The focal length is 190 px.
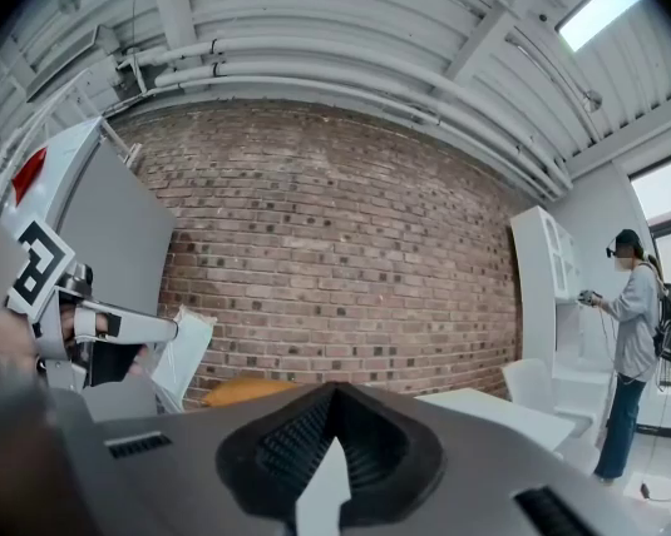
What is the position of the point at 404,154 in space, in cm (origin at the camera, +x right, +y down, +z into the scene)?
(45.1, -76.6, 114.9)

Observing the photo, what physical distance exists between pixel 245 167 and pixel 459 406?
5.050ft

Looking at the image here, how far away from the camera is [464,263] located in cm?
102.4

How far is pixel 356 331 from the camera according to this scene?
79.8cm

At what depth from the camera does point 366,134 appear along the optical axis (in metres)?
1.131

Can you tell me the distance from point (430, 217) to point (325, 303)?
31.50 inches

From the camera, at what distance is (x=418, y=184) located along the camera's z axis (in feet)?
3.598

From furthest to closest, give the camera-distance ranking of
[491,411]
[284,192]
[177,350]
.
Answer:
[284,192] > [491,411] > [177,350]

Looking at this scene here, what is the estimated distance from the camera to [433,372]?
818mm

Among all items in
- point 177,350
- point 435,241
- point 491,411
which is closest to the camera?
point 177,350

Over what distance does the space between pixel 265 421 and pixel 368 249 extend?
0.883 metres

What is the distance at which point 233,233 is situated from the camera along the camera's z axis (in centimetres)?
80.5

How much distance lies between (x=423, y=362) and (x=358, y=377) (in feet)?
1.148

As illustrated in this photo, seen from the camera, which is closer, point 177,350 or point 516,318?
point 177,350

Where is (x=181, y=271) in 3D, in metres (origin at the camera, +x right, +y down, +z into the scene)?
(-0.688, -0.003, 0.719)

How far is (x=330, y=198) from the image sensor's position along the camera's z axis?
941 mm

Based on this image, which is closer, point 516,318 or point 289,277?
point 289,277

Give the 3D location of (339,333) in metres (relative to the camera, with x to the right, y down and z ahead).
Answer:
(0.016, 0.282, 0.781)

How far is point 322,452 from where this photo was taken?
0.080 meters

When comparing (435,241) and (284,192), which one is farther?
(435,241)

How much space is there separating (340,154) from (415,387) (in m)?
1.322

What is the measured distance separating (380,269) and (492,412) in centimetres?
80.3

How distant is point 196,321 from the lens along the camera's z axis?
0.564 feet
